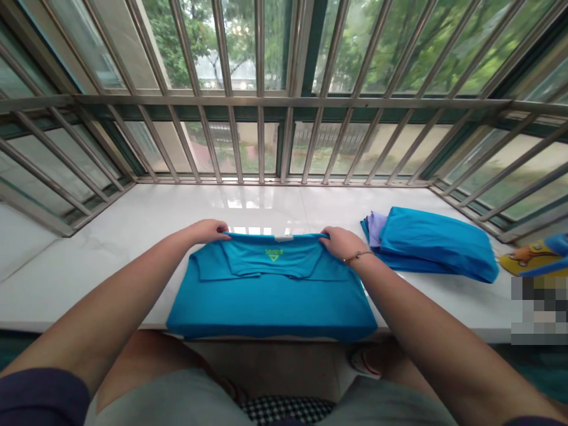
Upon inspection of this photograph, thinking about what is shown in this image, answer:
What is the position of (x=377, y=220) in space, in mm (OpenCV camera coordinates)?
(298, 32, 623)

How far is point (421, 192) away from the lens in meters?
0.943

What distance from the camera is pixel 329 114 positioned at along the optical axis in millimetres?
631

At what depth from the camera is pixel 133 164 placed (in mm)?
786

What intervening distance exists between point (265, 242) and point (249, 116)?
601mm

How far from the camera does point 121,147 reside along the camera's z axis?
2.308 ft

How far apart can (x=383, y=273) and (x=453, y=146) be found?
0.879 meters

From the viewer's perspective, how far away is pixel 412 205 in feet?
3.067

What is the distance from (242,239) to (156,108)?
0.693 metres

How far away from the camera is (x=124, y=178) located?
0.808 m

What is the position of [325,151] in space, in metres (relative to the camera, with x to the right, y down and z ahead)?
(1.135, -2.248, 5.099)

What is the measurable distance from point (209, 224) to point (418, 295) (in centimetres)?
45.3

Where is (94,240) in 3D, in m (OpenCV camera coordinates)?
(-0.624, 0.118, 0.557)

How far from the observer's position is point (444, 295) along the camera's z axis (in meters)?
0.528

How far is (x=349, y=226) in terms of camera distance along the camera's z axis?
1.063m

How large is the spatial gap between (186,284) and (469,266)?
2.264 ft

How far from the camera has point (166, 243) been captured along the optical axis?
35.7 cm
